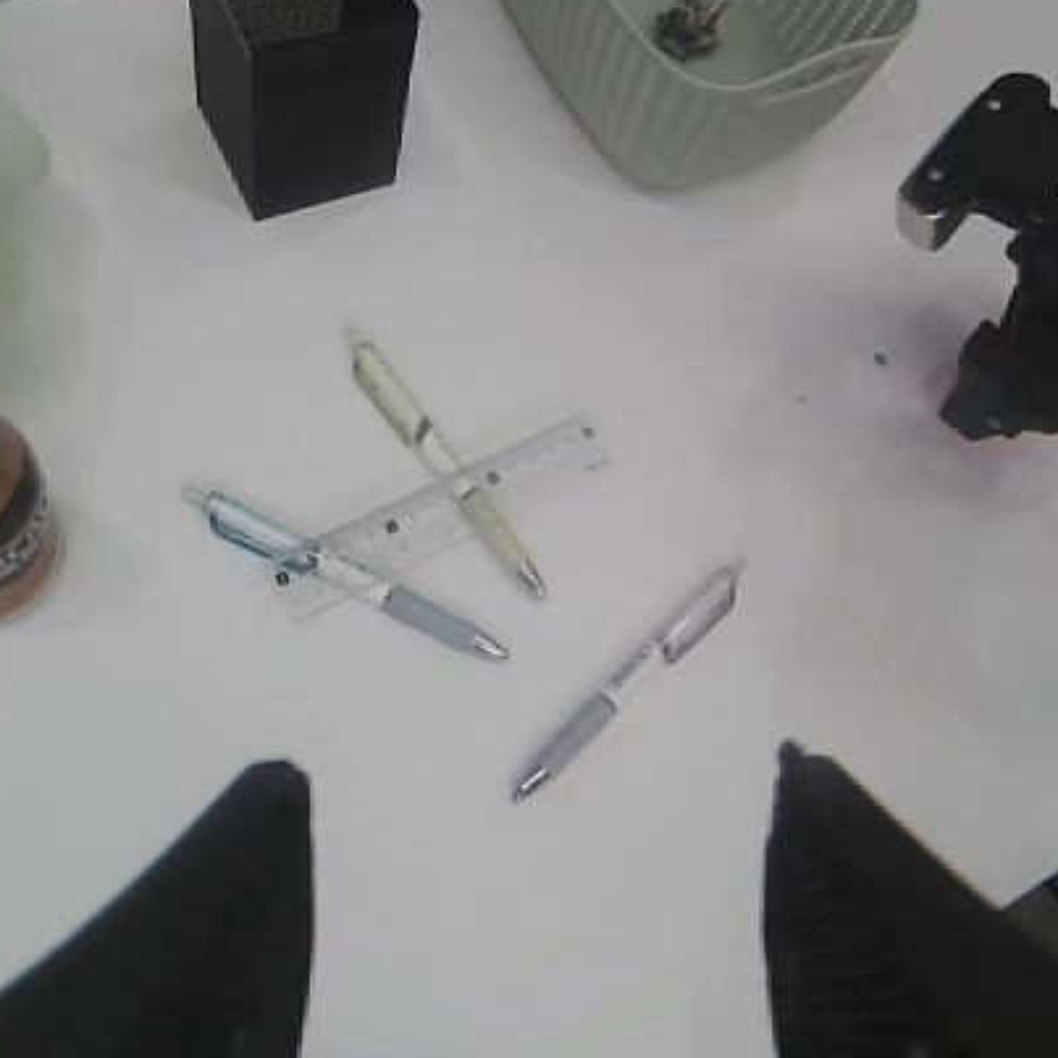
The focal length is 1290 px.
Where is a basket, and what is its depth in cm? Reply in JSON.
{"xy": [828, 1], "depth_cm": 65.0}
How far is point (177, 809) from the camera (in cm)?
48.3
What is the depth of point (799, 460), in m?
0.596
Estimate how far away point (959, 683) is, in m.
0.567
